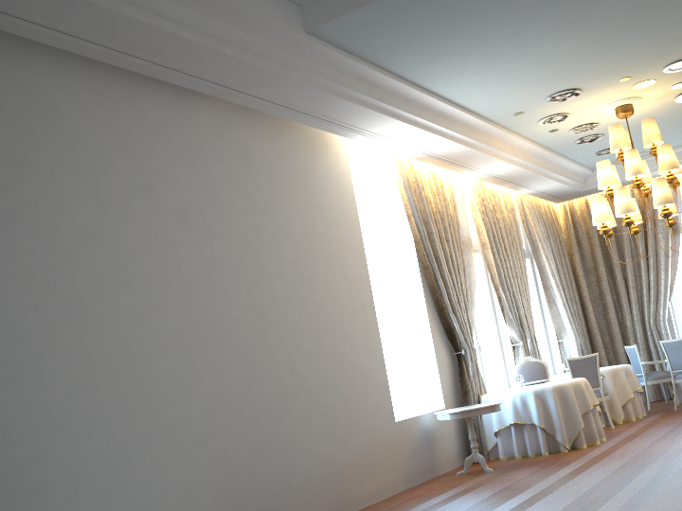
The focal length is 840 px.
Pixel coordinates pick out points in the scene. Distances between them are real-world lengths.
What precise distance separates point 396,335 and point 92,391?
227 inches

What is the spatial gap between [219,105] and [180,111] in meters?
0.61

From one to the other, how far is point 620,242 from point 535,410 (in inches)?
266

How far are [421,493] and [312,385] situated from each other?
181 cm

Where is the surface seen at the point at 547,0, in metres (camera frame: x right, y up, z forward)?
(1.83, 2.27, 7.52)

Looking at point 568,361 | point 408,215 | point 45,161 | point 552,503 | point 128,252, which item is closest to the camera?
point 45,161

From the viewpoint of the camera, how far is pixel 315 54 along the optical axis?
7.66 metres

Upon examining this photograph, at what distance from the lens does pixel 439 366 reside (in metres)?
10.9

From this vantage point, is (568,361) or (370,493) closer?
(370,493)

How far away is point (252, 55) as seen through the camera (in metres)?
7.07

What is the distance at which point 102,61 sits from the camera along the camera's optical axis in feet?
21.5

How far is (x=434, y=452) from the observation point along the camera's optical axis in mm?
10258

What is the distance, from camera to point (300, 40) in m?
7.32

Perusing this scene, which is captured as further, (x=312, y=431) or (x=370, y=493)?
(x=370, y=493)

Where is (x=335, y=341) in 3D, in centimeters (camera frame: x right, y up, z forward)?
(-6, -91, 892)

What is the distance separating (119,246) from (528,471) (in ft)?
17.2

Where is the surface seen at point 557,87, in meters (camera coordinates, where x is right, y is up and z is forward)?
(2.58, 2.01, 10.07)

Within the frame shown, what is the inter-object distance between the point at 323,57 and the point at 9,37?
2.79 m

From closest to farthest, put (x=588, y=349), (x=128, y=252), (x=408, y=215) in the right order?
(x=128, y=252), (x=408, y=215), (x=588, y=349)

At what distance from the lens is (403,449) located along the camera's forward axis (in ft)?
31.6

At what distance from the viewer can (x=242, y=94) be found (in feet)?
25.5

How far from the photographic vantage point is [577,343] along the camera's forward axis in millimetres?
15066
